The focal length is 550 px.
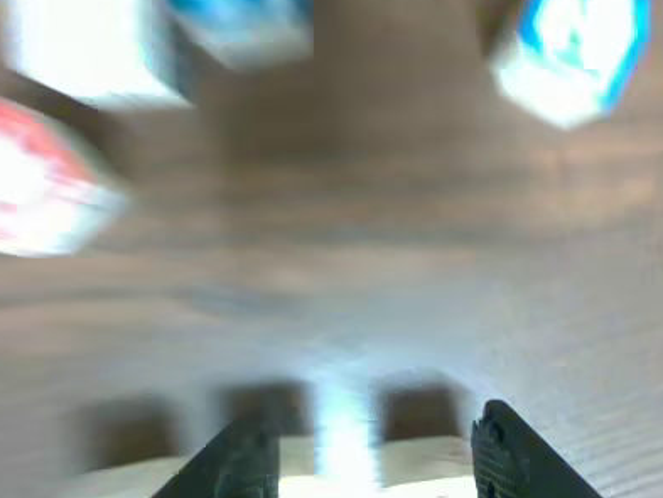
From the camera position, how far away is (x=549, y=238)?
0.598ft

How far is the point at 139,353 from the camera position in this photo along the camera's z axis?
0.18 metres

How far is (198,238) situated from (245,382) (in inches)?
1.92

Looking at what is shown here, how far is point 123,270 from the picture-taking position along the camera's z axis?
0.588 feet

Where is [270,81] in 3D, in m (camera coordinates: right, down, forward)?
(-0.019, -0.054, 0.179)

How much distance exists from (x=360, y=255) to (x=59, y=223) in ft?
0.29

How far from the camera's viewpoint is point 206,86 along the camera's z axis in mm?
178

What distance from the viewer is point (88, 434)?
18.1 centimetres

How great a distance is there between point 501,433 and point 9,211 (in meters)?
0.13

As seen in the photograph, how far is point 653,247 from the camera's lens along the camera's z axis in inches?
7.22

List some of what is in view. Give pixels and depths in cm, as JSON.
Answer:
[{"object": "pale cubes", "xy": [95, 27], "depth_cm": 14.6}]

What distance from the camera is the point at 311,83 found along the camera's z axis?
0.18 m

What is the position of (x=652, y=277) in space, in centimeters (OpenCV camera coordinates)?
(11.2, 1.0, 18.4)

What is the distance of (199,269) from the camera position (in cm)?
18.0

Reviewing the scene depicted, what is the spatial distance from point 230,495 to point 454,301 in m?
0.12
